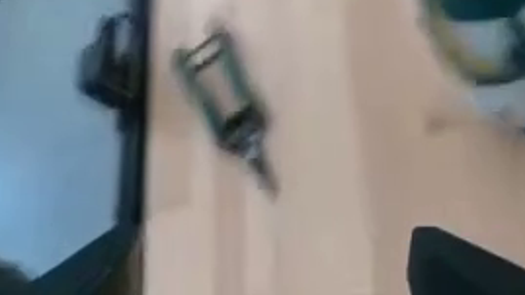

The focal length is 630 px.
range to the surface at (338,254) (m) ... 0.417
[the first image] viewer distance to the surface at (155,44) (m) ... 0.587
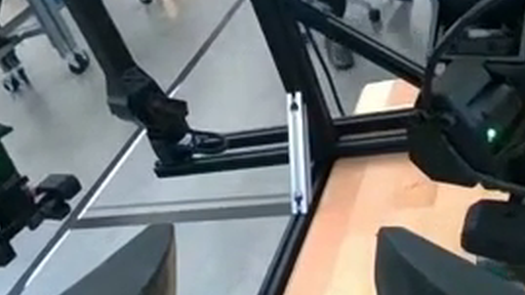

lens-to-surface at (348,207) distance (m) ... 0.758
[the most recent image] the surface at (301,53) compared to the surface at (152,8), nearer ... surface at (301,53)
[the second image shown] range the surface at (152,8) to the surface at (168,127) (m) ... 4.229
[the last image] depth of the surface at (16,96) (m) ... 4.543
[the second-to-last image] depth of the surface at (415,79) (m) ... 0.437
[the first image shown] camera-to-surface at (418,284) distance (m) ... 0.105
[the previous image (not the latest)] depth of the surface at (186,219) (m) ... 0.492
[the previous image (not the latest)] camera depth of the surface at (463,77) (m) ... 0.331
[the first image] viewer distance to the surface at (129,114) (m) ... 0.557
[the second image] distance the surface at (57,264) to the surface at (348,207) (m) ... 2.034
